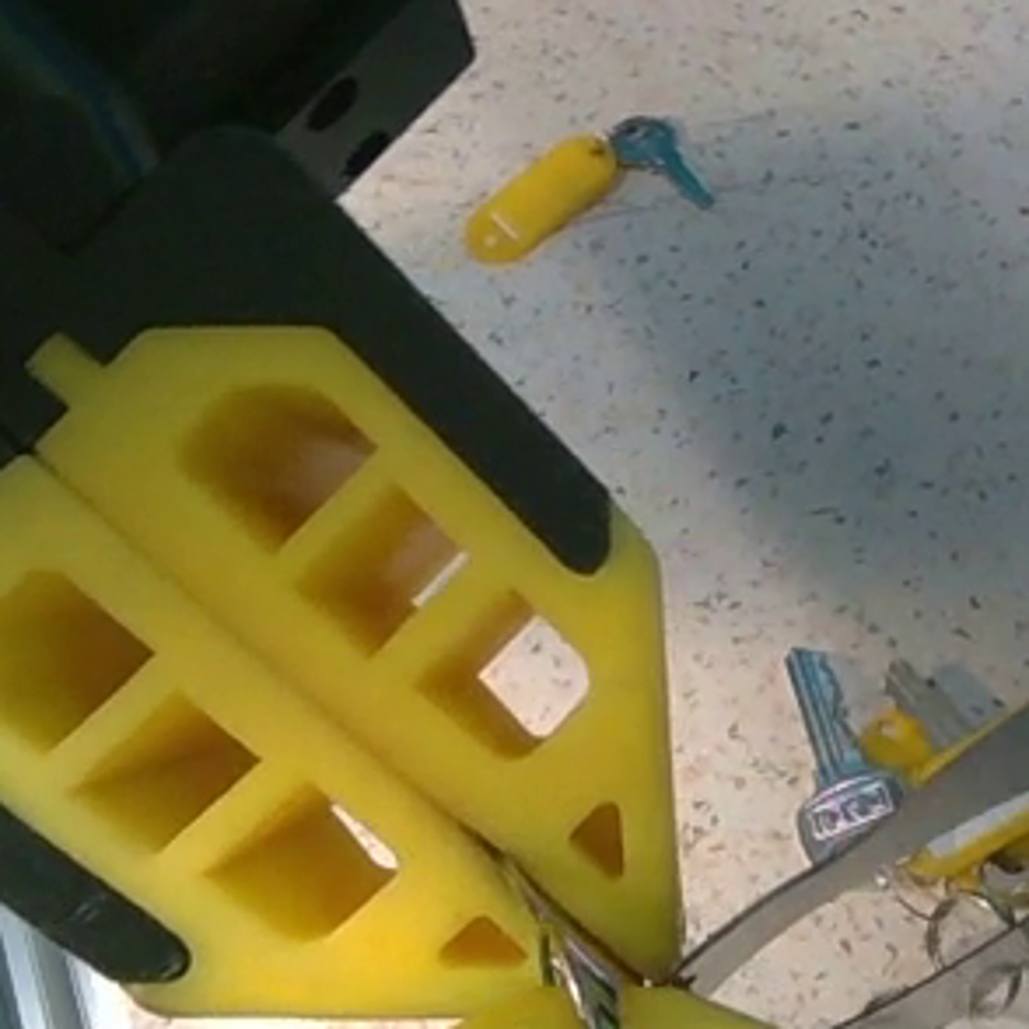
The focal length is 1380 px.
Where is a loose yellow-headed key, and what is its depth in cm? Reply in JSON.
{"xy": [537, 201], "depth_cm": 37.4}
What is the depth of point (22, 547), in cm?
9.0
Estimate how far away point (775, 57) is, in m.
0.386
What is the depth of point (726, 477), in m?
0.326
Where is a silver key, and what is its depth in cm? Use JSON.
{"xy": [820, 750], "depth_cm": 28.1}
